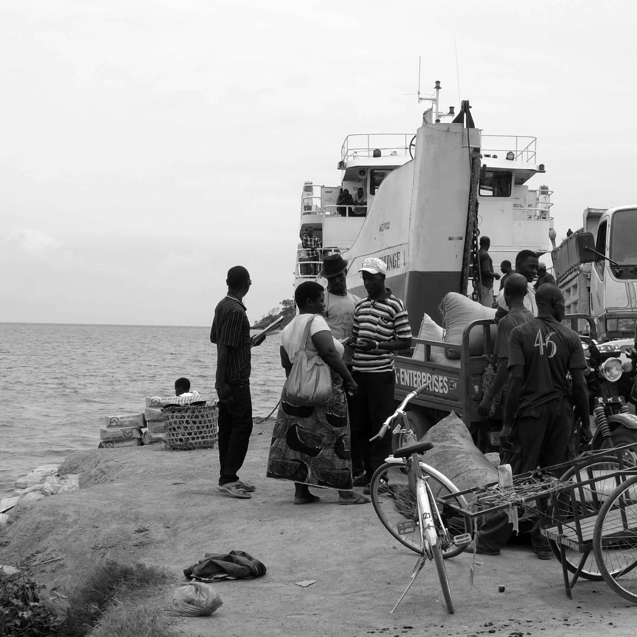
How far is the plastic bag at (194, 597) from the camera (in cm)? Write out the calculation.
Endpoints: (171, 603), (223, 603)
Physical size ≈ 25.6 cm
Size in pixels = 223 − 171 = 52 px
Focal length ≈ 890 px
Depth = focal length × physical size ÷ size in pixels = 890 × 25.6 ÷ 52 = 438.2 cm
